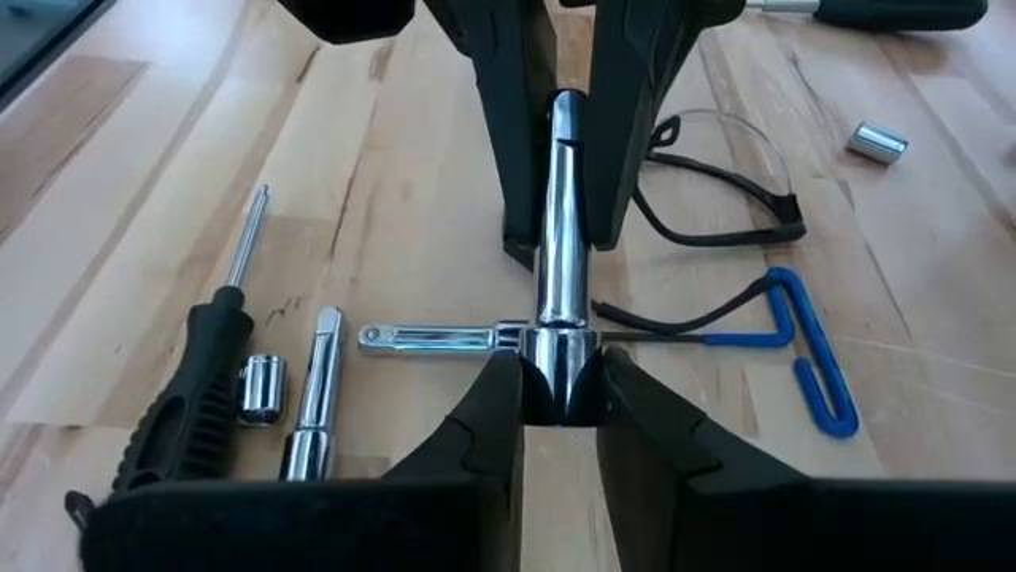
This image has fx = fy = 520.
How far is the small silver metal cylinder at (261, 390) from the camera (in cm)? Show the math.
Actual span: about 2.4 cm
Opposite edges: (261, 355), (261, 426)
Span in pixels = 426 - 355 = 71 px
Distance = focal length * actual span / span in pixels = 520 * 2.4 / 71 = 17.6 cm
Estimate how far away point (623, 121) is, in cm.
10.0
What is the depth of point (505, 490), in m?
0.061
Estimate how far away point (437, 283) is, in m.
0.220
